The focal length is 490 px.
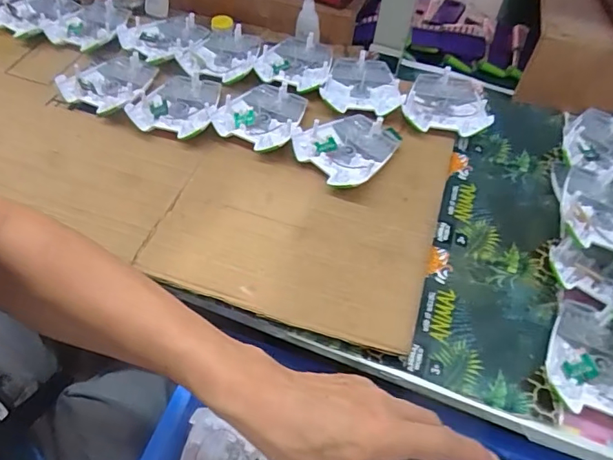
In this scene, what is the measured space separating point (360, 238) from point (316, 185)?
77mm

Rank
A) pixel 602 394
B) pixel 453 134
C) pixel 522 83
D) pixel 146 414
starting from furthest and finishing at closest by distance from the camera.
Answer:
pixel 522 83
pixel 453 134
pixel 146 414
pixel 602 394

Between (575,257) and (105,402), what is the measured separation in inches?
19.96

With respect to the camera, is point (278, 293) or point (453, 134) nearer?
point (278, 293)

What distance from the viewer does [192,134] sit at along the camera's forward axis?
0.552 meters

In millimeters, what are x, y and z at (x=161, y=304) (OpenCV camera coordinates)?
(-102, 53, 336)

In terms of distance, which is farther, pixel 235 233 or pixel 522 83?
pixel 522 83

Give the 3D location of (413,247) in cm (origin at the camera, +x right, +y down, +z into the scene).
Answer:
(10.4, 1.7, 48.4)

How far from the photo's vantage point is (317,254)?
0.481 meters

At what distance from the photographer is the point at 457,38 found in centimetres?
67.9

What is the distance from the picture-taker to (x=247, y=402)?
1.002 ft

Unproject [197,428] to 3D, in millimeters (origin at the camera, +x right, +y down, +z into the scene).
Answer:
(-106, 192, 464)

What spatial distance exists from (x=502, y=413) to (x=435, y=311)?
0.325 ft

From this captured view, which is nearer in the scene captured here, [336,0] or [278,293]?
[278,293]

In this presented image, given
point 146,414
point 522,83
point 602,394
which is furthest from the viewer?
point 522,83

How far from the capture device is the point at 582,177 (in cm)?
51.1

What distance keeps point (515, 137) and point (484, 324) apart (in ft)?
0.856

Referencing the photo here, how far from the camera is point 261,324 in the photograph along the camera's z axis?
17.48 inches

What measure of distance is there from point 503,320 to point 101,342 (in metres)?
0.348

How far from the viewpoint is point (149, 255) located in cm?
45.7

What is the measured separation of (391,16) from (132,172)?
42.7cm

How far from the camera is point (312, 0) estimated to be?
627 millimetres

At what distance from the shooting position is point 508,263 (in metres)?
0.494
